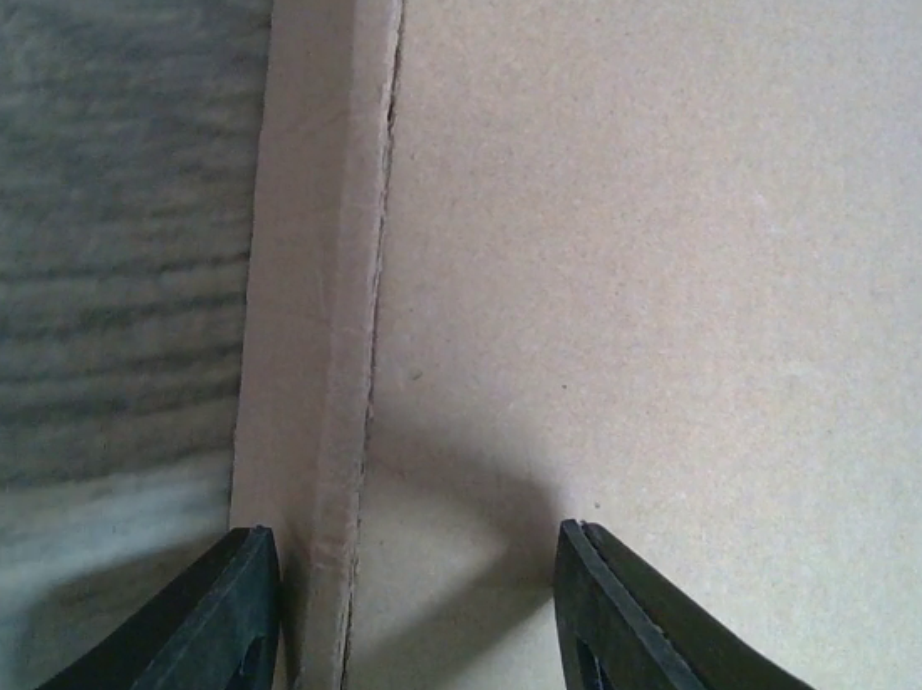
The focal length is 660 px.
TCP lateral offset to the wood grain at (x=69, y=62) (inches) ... 2.6 to the left
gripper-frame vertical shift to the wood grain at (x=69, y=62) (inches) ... 2.5 up
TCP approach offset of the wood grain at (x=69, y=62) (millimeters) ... 61
